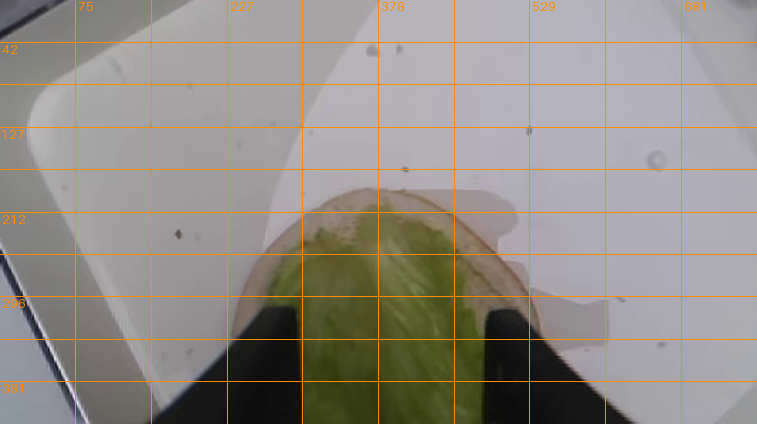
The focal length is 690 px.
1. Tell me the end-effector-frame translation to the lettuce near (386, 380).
0.1cm left, 5.0cm down, 4.5cm forward
